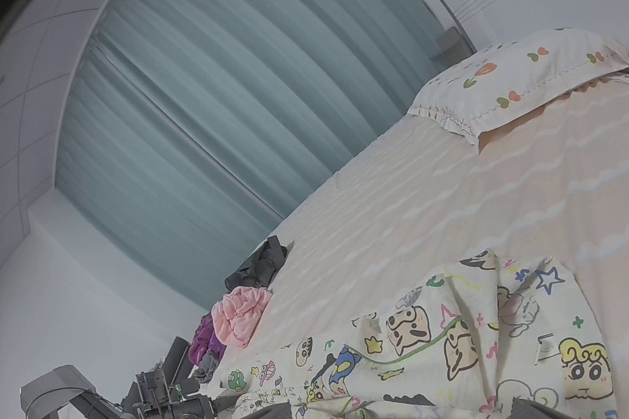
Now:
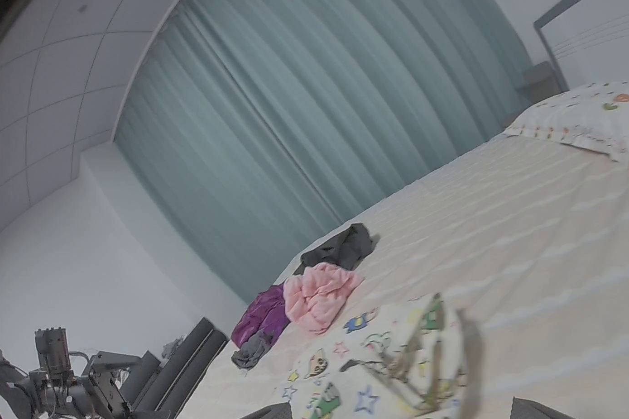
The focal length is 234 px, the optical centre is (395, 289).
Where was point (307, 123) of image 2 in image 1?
[228, 132]
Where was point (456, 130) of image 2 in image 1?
[375, 111]
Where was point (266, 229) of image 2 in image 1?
[214, 240]
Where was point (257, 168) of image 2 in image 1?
[192, 185]
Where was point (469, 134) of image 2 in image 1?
[388, 113]
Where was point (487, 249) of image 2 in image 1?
[338, 265]
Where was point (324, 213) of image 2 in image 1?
[266, 214]
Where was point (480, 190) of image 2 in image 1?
[364, 191]
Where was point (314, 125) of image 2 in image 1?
[235, 133]
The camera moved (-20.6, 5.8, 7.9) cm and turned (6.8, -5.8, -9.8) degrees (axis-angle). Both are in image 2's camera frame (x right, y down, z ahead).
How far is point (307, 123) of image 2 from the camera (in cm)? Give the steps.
Same point in image 1: (228, 132)
Lens distortion: too large to triangulate
Depth by eye ~ 129.6 cm
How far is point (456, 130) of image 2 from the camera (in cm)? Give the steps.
Same point in image 1: (375, 111)
Lens distortion: too large to triangulate
Depth by eye ~ 124.9 cm
